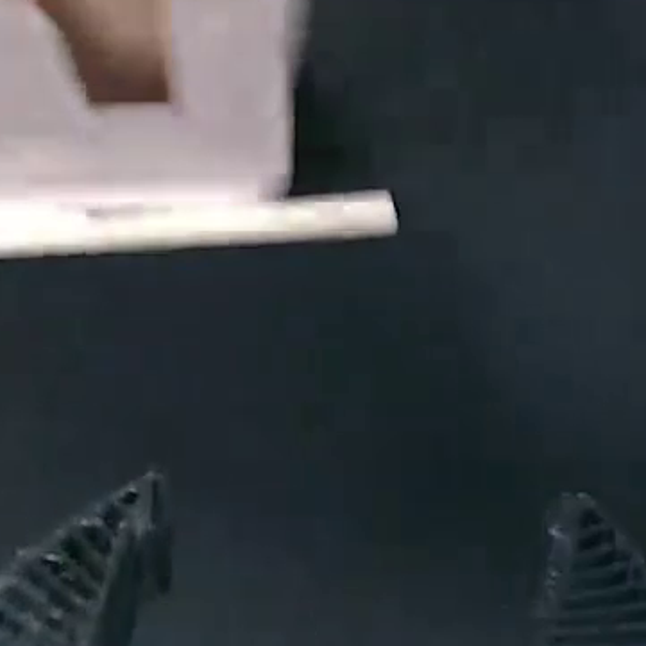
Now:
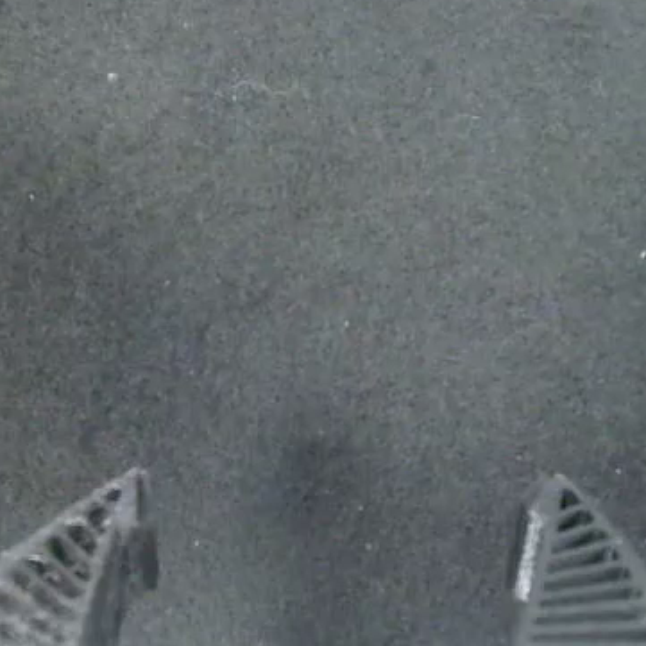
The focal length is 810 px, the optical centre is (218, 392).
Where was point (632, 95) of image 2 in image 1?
out of view
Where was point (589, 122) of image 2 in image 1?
out of view
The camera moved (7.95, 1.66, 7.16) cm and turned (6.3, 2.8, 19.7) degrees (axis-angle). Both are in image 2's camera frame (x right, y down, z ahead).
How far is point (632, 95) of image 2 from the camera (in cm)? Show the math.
In image 1: out of view, so can't triangulate
Estimated depth ≈ 18.1 cm
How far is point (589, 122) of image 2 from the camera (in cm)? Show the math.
In image 1: out of view, so can't triangulate
Estimated depth ≈ 18.0 cm
